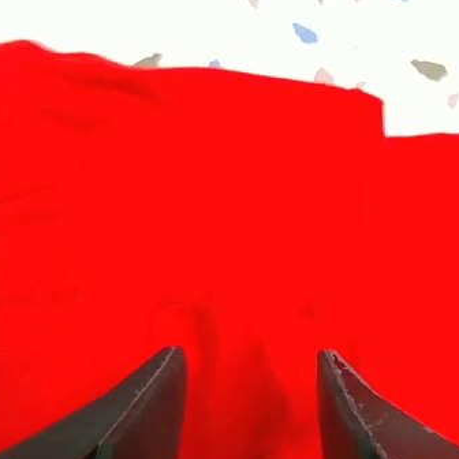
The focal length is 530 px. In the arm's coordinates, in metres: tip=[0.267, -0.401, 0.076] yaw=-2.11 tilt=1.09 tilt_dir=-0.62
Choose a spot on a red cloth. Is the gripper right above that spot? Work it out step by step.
Red cloth: pixel (56, 217)
Spot straight below the gripper: (233, 372)
Error right in the picture ~ -0.070 m
Error up in the picture ~ 0.058 m
Picture right, in the arm's axes = (cos(yaw), sin(yaw)) = (cos(-2.11), sin(-2.11)) = (-0.513, -0.858)
Picture up, in the arm's axes = (-sin(yaw), cos(yaw)) = (0.858, -0.513)
Move = error right * picture right + error up * picture up = -0.070 * (-0.513, -0.858) + 0.058 * (0.858, -0.513) = (0.086, 0.030) m
New position = tip + move = (0.267, -0.401) + (0.086, 0.030) = (0.353, -0.371) m
Distance to move = sqrt(0.086**2 + 0.030**2) = 0.091 m
Lined up (within 0.02 m)? 0.091 >= 0.02, so no
